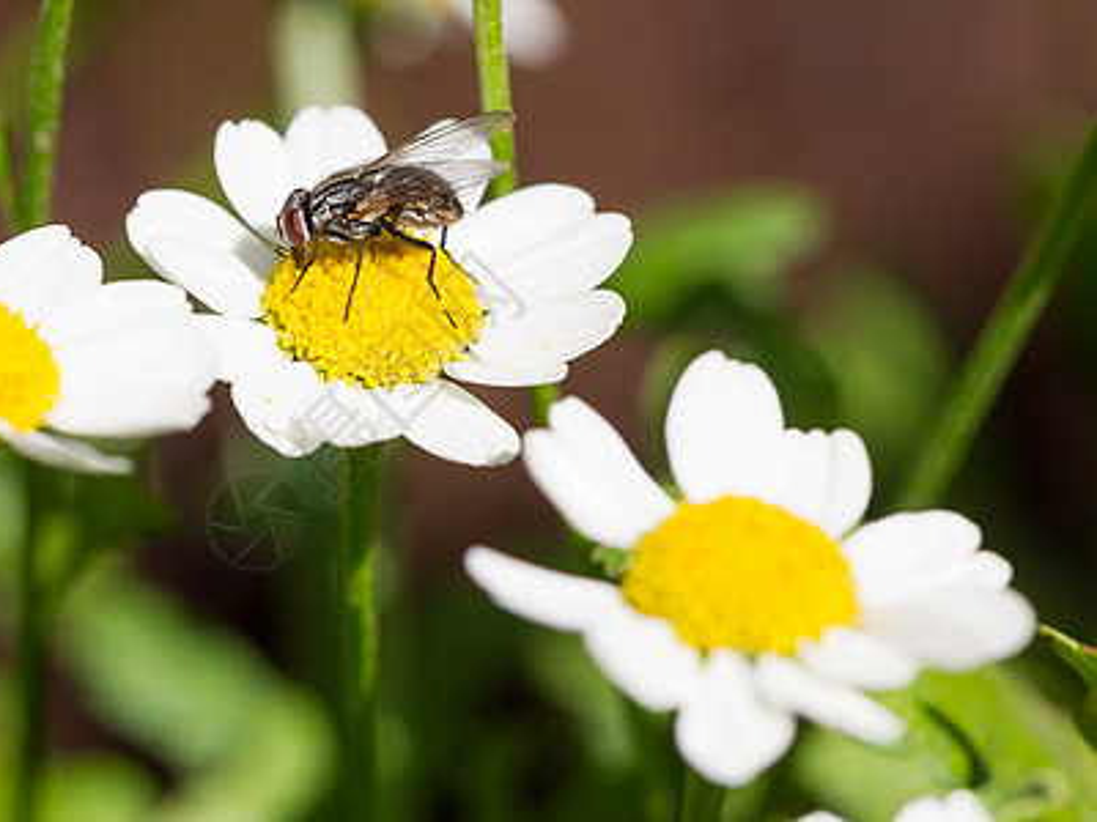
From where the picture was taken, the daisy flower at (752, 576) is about 0.091 m away.
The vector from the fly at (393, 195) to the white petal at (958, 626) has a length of 0.029 m.
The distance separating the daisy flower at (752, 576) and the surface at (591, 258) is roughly 0.018 m.
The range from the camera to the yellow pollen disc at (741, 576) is 0.091 m.
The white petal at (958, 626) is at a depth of 0.088 m.
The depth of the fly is 0.105 m.
